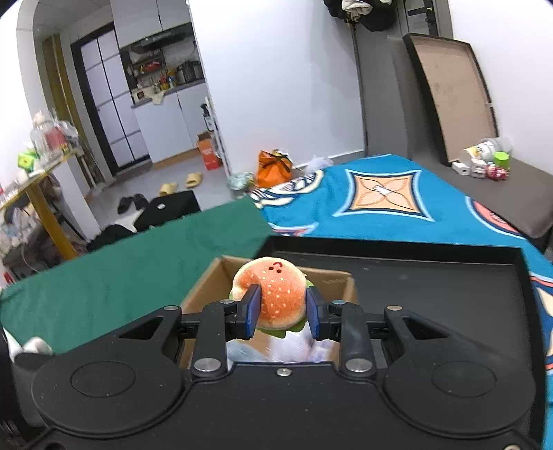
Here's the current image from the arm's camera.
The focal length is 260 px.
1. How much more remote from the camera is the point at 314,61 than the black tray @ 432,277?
About 0.96 m
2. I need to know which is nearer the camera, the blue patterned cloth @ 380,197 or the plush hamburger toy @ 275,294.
The plush hamburger toy
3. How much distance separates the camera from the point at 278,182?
About 1.37 m
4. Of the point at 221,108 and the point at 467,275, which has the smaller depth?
The point at 467,275
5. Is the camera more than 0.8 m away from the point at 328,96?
Yes
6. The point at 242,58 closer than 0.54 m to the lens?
No
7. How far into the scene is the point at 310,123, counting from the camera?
About 1.47 m
